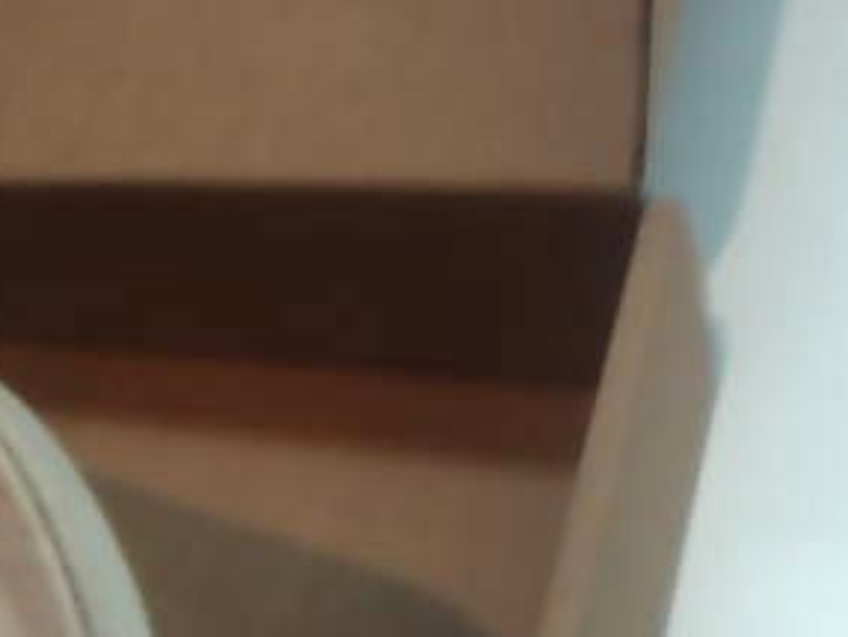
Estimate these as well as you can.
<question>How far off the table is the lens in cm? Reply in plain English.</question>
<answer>It's 23.5 cm up.</answer>
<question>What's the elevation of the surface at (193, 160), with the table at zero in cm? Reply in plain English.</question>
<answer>It's 6.2 cm up.</answer>
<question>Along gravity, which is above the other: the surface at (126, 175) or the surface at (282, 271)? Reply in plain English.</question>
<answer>It's the surface at (126, 175).</answer>
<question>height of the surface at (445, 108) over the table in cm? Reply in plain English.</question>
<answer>Its height is 6.2 cm.</answer>
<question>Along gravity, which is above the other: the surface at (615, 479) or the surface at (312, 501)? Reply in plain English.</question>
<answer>The surface at (615, 479) is higher.</answer>
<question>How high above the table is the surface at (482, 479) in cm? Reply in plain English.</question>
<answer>Its height is 0.0 cm.</answer>
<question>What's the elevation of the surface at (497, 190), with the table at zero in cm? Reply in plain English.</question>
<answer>Its height is 6.1 cm.</answer>
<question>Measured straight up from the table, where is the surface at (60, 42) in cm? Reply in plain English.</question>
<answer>It's 6.3 cm up.</answer>
